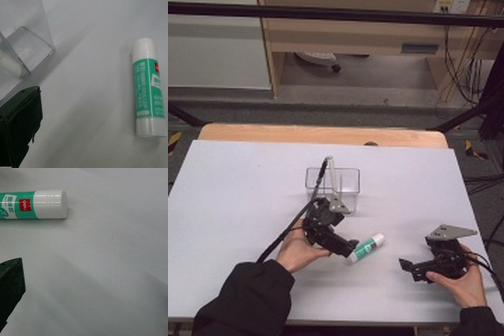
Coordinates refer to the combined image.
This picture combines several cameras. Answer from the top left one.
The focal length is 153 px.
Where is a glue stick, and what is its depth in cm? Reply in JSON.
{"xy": [150, 87], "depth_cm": 13.8}
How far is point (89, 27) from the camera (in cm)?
19.5
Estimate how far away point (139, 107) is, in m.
0.138
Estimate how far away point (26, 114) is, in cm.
7.4
